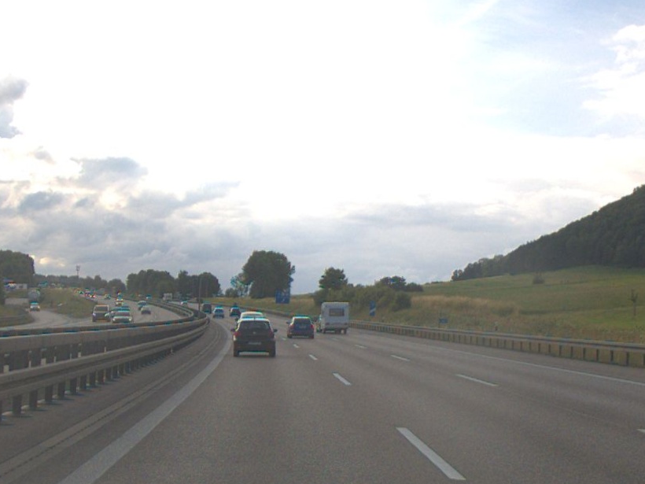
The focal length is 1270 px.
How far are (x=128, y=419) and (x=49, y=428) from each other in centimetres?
246

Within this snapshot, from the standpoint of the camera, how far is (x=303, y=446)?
16117 millimetres

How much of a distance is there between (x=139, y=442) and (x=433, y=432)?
4.47 metres

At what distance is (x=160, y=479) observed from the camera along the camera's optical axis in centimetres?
1252

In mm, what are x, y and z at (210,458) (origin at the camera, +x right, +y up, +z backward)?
(-1300, -2393, -14644)

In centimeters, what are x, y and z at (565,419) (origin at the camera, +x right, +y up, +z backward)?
(408, -284, -2127)

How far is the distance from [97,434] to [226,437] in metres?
1.85

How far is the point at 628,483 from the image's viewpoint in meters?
12.6

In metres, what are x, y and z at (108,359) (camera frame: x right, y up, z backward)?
(-4.33, -2.25, -25.57)

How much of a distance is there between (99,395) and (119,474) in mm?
13106

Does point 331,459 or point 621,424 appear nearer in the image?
point 331,459

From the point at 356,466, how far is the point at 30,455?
3.80 metres

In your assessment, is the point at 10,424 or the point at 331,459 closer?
the point at 331,459

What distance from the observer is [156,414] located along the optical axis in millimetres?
21334

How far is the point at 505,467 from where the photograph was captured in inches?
551

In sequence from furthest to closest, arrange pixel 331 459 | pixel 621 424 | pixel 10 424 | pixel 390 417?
pixel 390 417
pixel 621 424
pixel 10 424
pixel 331 459

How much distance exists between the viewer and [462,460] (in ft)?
48.0

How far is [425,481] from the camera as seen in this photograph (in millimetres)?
12646

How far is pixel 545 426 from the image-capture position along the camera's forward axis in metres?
19.5

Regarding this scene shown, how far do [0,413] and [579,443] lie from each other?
25.9ft

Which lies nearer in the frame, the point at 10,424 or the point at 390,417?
the point at 10,424

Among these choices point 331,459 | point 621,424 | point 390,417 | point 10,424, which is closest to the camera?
point 331,459

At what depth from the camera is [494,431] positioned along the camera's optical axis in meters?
18.7
